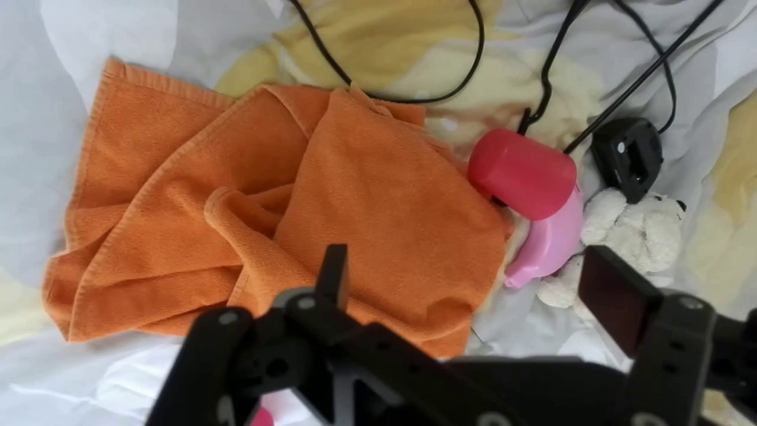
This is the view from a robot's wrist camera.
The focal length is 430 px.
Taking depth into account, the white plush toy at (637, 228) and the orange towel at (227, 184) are 460 millimeters apart.
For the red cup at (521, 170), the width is 62 millimeters.
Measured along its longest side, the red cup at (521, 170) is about 103 millimeters.
